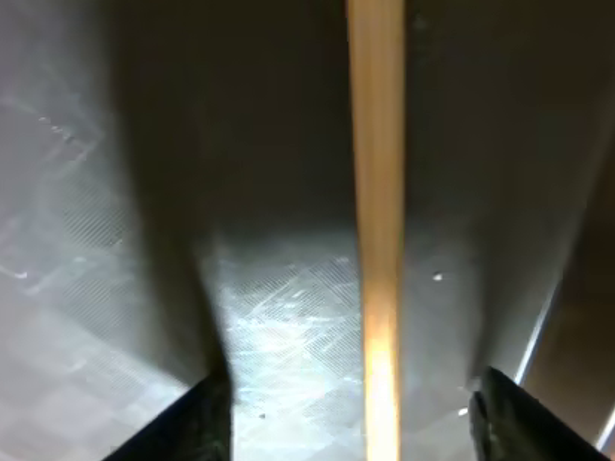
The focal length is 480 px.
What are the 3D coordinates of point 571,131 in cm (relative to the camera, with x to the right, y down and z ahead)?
(4.3, -1.6, 7.5)

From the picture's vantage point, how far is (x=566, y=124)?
7.4 cm

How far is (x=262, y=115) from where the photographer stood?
7.3 cm

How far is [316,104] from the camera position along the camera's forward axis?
0.238 feet

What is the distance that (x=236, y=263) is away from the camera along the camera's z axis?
0.085 metres

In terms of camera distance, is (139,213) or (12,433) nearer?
(139,213)

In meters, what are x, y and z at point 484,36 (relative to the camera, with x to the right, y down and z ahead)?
(0.026, -0.028, 0.068)

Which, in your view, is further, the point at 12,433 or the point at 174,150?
the point at 12,433

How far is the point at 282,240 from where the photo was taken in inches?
3.27

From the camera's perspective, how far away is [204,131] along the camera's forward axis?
0.074 metres

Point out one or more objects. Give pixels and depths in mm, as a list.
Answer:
- stick (375,194): 75 mm

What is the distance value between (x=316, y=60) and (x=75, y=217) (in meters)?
0.046

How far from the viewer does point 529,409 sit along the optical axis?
7.2 centimetres

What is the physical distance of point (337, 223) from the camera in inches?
3.23

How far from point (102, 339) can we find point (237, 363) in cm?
2.5

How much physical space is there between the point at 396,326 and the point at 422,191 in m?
0.026
